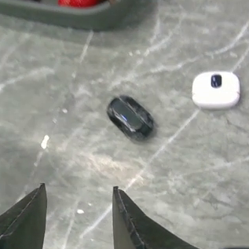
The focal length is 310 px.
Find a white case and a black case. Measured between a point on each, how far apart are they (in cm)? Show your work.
White case: pixel (216, 90), depth ≈ 35.9 cm
Black case: pixel (130, 117), depth ≈ 37.8 cm
Offset in the image plane ≈ 10.2 cm
Depth offset = 37.8 − 35.9 = 1.9 cm
Straight-line distance = √(offset in the image plane² + depth offset²) = √(10.2² + 1.9²) = 10.4 cm
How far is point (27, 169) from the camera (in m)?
0.430
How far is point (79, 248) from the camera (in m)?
0.381
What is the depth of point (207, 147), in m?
0.369
